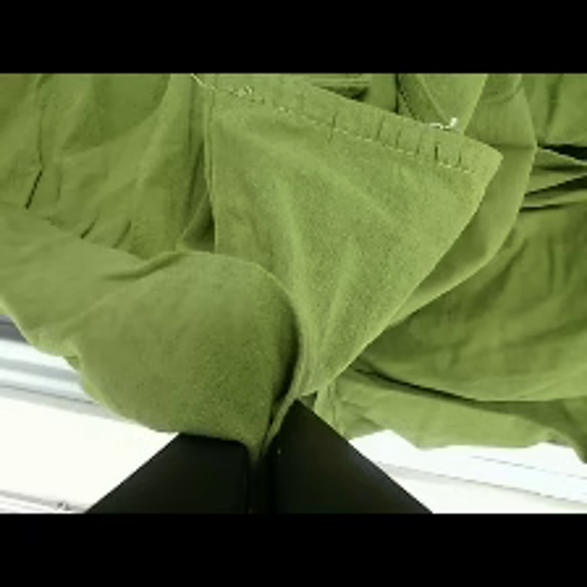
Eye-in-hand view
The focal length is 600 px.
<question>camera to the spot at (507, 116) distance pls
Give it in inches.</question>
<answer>11.8 in.</answer>
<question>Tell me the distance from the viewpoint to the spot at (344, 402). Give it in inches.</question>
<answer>15.0 in.</answer>
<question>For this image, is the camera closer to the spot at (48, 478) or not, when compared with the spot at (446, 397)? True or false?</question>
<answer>False.</answer>
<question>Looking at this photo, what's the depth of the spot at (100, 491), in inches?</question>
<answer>18.2 in.</answer>
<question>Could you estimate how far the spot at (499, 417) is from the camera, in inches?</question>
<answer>14.3 in.</answer>
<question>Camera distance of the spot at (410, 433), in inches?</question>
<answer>14.7 in.</answer>
